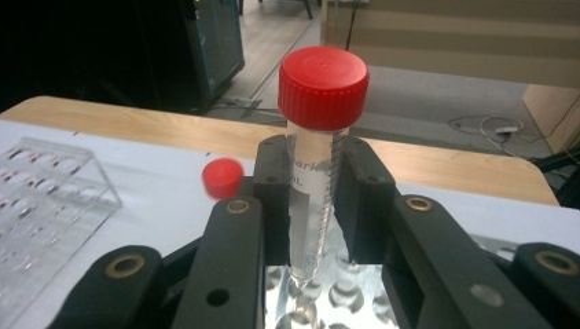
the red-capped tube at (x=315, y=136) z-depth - 78 millimeters
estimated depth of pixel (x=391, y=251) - 78 millimeters
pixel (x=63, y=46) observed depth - 1226 millimeters
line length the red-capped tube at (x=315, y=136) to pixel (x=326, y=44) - 1420 millimeters
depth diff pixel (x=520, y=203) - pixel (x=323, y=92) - 240 millimeters
